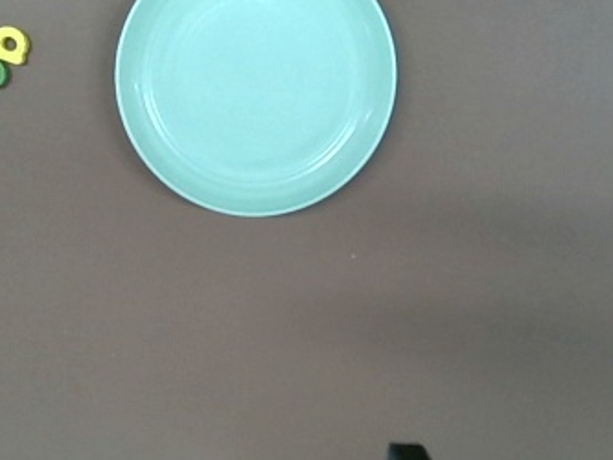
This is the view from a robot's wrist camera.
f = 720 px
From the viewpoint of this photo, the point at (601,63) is 21.1 in away.
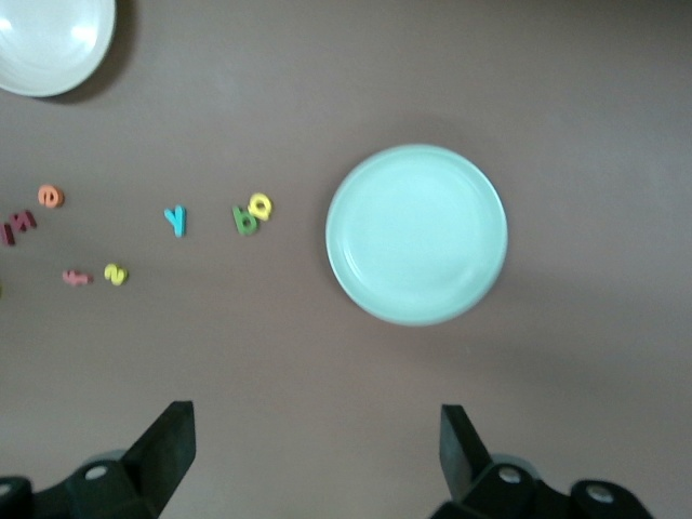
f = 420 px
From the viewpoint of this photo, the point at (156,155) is 19.3 in away.
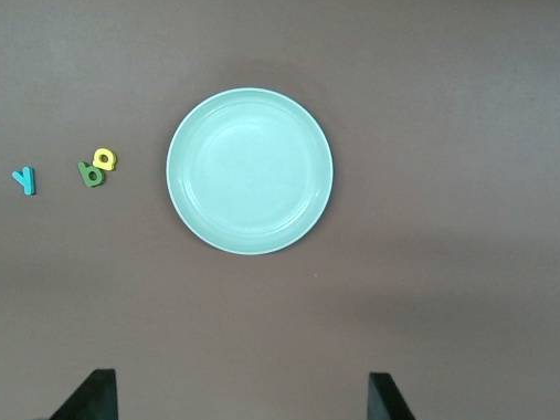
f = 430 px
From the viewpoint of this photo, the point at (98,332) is 22.4 in away.
